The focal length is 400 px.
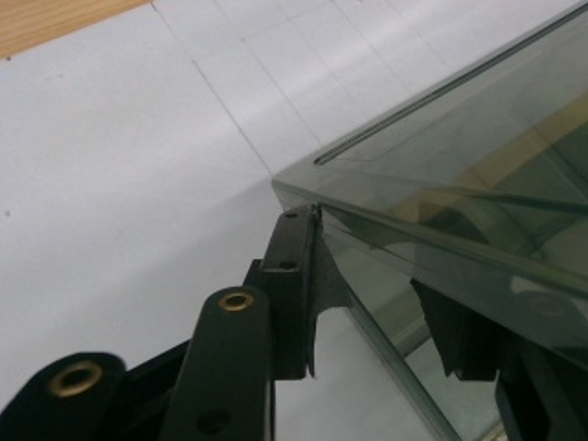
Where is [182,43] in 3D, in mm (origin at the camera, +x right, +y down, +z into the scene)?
(-61, -99, 227)

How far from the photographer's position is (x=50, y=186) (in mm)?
197

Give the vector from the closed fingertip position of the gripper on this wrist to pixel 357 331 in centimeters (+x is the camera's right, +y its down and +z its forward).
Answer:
(0.8, 4.6, 6.1)

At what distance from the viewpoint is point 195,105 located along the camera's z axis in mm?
212

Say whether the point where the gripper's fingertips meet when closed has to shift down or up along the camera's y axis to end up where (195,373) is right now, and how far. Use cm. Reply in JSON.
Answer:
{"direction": "down", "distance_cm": 2.0}

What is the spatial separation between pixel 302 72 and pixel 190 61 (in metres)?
0.061

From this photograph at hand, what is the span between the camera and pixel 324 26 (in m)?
0.232

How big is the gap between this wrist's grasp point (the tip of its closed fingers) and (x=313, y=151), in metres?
0.100

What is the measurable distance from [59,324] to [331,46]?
193 millimetres

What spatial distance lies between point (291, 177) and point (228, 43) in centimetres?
9.4

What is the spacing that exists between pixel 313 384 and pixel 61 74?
7.93 inches

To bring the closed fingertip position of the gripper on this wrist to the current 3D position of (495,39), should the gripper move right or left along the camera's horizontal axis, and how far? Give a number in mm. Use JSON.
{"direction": "right", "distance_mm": 101}

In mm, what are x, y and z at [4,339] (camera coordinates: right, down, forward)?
(-118, 49, 174)

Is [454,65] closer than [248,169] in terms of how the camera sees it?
No

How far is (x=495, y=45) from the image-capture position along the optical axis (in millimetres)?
228

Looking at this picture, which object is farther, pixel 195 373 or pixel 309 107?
pixel 309 107

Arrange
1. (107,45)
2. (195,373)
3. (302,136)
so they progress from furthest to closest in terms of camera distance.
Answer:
(107,45)
(302,136)
(195,373)

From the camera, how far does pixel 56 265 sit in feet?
0.603

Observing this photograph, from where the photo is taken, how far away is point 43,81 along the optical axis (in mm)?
217

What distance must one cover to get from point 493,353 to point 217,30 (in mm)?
222

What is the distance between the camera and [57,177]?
199 millimetres

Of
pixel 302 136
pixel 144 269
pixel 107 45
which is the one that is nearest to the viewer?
pixel 144 269

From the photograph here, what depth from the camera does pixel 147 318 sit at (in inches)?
6.91

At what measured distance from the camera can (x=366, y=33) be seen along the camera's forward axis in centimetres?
23.0

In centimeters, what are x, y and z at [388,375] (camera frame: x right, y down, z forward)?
(4.0, 6.6, 16.6)

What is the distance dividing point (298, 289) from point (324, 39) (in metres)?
0.192

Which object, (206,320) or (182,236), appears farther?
(182,236)
